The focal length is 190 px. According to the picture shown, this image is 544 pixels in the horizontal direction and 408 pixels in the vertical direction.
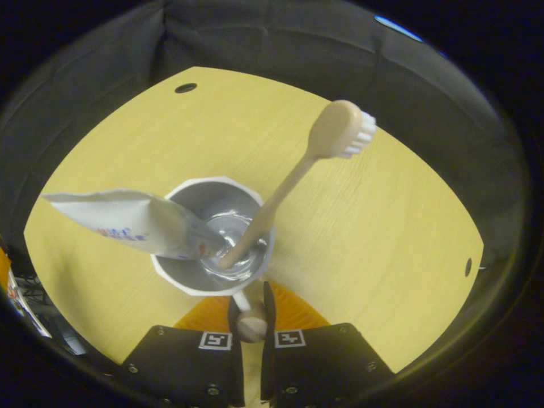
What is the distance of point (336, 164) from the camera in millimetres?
251

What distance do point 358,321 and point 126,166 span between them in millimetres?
417

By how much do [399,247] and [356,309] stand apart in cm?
10.7

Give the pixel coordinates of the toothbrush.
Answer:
(294, 176)

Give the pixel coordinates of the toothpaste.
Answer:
(131, 221)

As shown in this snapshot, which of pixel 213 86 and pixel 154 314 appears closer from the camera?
pixel 154 314

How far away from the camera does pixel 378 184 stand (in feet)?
0.786

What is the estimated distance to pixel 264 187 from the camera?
226 millimetres

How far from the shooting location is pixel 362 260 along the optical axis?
19.3cm

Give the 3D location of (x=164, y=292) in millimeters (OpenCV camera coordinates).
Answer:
(-120, 112, 163)

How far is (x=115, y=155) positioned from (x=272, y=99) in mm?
317

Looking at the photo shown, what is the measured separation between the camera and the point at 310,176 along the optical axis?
0.239m

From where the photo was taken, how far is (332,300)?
17.3 centimetres

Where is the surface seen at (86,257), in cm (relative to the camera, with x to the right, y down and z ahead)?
(-27.3, 8.4, 16.1)

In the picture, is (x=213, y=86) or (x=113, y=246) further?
(x=213, y=86)

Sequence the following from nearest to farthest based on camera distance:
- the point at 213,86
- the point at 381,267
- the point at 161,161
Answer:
the point at 381,267 → the point at 161,161 → the point at 213,86

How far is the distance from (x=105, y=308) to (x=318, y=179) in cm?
36.4

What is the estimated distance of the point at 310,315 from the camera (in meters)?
0.087

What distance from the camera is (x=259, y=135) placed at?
0.265 meters
